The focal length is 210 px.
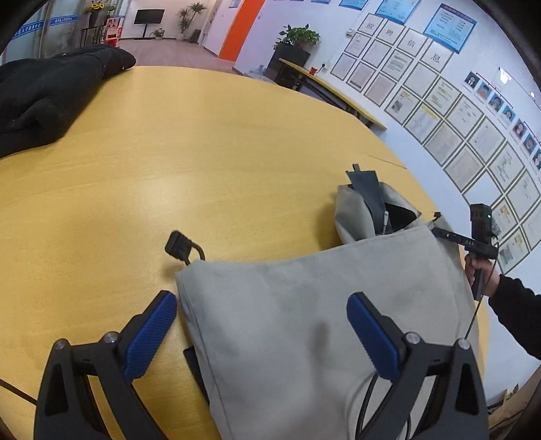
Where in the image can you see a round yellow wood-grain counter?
[208,142]

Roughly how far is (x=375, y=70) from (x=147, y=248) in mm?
2146

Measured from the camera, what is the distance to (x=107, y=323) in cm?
8.1

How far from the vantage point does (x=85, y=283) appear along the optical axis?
0.087 metres

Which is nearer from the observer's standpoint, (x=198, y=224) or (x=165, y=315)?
(x=165, y=315)

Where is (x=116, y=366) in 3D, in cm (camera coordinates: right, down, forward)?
(-4.9, 4.6, 4.0)

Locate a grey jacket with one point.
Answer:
(304,307)

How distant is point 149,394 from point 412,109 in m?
1.954

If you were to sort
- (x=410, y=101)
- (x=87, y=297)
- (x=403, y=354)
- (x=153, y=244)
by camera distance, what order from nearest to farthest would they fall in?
(x=403, y=354) → (x=87, y=297) → (x=153, y=244) → (x=410, y=101)

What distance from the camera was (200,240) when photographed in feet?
0.468

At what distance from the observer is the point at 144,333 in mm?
66

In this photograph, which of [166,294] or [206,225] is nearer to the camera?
[166,294]

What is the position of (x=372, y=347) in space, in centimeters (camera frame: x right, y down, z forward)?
(4.6, 5.5, 7.2)

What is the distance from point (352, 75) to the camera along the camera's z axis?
1587 mm

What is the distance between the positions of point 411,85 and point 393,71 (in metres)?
0.217

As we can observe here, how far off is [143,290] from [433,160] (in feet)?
5.868

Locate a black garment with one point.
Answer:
(47, 91)

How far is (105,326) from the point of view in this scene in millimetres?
79

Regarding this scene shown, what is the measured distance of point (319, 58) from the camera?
5.960ft

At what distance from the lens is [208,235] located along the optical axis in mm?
149
